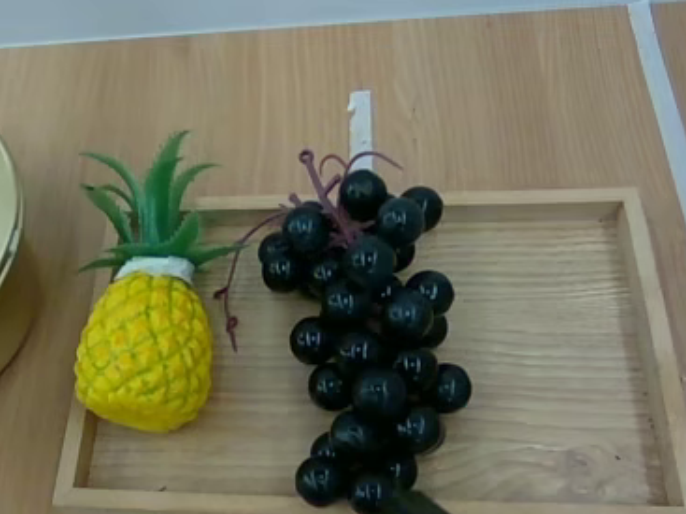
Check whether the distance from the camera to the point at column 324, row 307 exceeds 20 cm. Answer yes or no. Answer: yes
